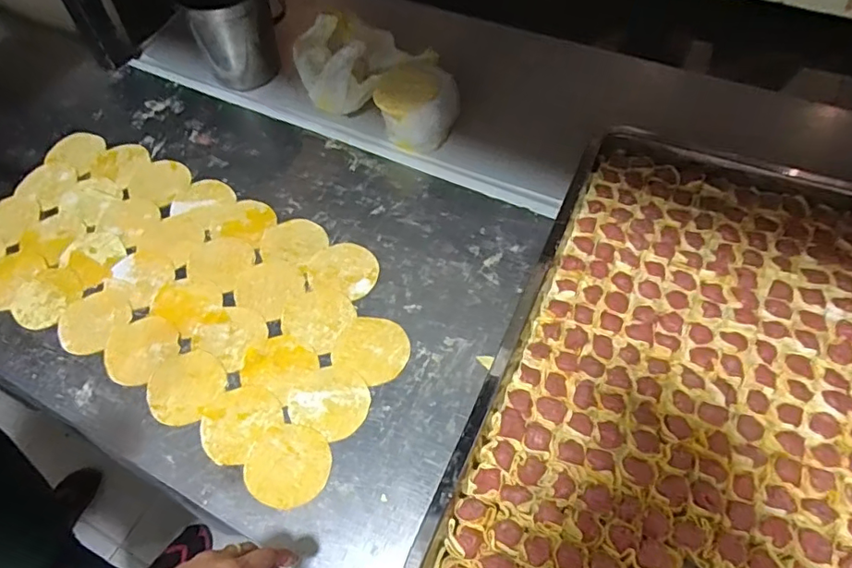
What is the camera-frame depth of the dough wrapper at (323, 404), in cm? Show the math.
Edge pixels: (295, 386), (363, 422)
Physical span across the line of sight ≈ 8.2 cm
Span in pixels = sqrt((363 - 295)^2 + (422 - 386)^2) = 77 px
Focal length ≈ 550 px
Depth = focal length * physical span / span in pixels = 550 * 8.2 / 77 = 58.6 cm
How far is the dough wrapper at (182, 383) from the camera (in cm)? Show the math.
Edge pixels: (147, 385), (227, 385)
Physical span across the line of sight ≈ 8.7 cm
Span in pixels = 227 - 147 = 80 px
Depth = focal length * physical span / span in pixels = 550 * 8.7 / 80 = 59.8 cm
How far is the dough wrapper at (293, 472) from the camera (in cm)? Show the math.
Edge pixels: (242, 467), (331, 467)
Physical span across the line of sight ≈ 8.8 cm
Span in pixels = 331 - 242 = 89 px
Depth = focal length * physical span / span in pixels = 550 * 8.8 / 89 = 54.4 cm
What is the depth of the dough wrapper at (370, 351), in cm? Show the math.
Edge pixels: (342, 332), (404, 368)
Physical span across the line of sight ≈ 7.9 cm
Span in pixels = sqrt((404 - 342)^2 + (368 - 332)^2) = 72 px
Depth = focal length * physical span / span in pixels = 550 * 7.9 / 72 = 60.3 cm
